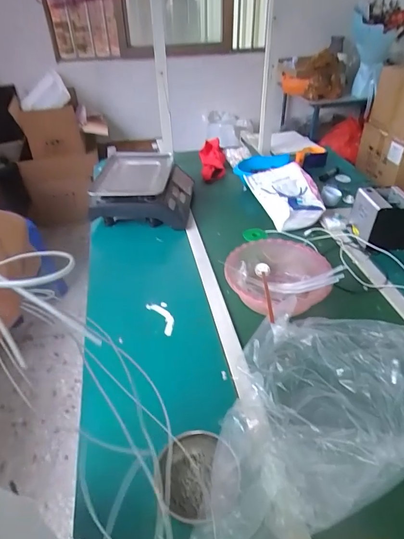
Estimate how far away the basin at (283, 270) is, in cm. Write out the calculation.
Opposite edges: (224, 268), (331, 268)
True size ≈ 26.9 cm
Apparent size = 331 − 224 = 107 px
Focal length ≈ 370 px
Depth = focal length × true size ÷ apparent size = 370 × 26.9 ÷ 107 = 93.0 cm
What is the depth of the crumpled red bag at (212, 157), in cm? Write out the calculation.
Opposite edges: (209, 139), (214, 181)
True size ≈ 18.2 cm
Apparent size = √((214 − 209)² + (181 − 139)²) = 42 px
Depth = focal length × true size ÷ apparent size = 370 × 18.2 ÷ 42 = 160.3 cm
